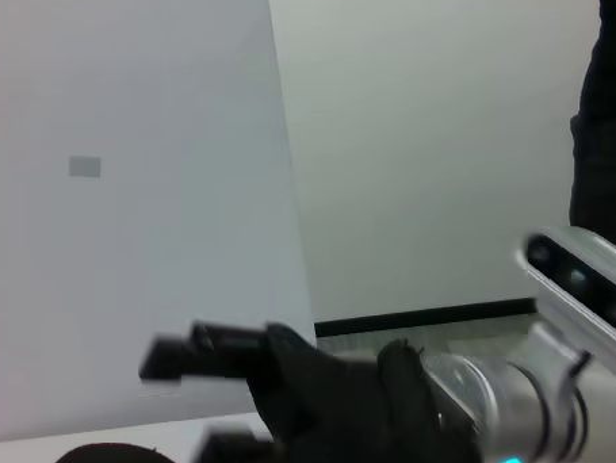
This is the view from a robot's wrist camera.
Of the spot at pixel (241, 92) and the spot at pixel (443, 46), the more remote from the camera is the spot at pixel (443, 46).
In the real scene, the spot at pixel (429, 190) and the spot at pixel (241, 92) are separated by 6.1 feet, point to point.
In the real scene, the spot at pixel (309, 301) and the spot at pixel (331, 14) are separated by 5.5 feet, point to point.
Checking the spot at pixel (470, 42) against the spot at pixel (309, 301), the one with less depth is the spot at pixel (309, 301).
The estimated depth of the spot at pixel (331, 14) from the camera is 7.7 feet.
